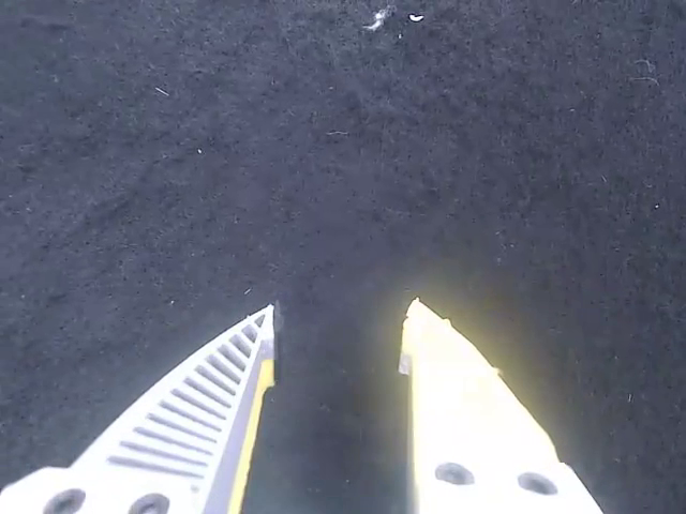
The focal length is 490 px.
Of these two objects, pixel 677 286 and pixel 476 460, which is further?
pixel 677 286

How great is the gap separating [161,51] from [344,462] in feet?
0.530

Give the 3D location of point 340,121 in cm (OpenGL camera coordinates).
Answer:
(0.4, 4.9, -18.7)

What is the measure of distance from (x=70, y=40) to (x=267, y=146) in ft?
0.254

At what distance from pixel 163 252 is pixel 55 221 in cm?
3.6

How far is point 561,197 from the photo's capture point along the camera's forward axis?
0.665ft

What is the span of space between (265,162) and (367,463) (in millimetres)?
116

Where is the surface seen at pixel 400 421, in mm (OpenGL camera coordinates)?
(26, -63, -181)

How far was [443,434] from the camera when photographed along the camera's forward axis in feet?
0.277

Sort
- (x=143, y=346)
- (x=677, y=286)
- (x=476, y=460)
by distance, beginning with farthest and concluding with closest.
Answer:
1. (x=677, y=286)
2. (x=143, y=346)
3. (x=476, y=460)

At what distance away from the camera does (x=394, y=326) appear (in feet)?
0.605

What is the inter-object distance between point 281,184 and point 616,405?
160 millimetres

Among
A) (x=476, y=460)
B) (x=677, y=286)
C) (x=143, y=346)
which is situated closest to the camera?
(x=476, y=460)

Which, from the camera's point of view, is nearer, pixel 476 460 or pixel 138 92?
pixel 476 460

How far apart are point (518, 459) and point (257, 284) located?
0.113 metres

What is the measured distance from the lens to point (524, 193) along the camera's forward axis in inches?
7.87

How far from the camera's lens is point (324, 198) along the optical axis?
185 millimetres

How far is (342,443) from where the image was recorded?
6.92 inches

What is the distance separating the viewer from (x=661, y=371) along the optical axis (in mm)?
202

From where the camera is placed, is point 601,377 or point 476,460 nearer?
point 476,460

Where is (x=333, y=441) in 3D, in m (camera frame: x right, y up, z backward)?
(0.001, -0.069, -0.175)

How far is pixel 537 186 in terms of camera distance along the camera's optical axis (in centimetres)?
20.1

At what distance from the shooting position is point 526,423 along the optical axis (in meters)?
0.087
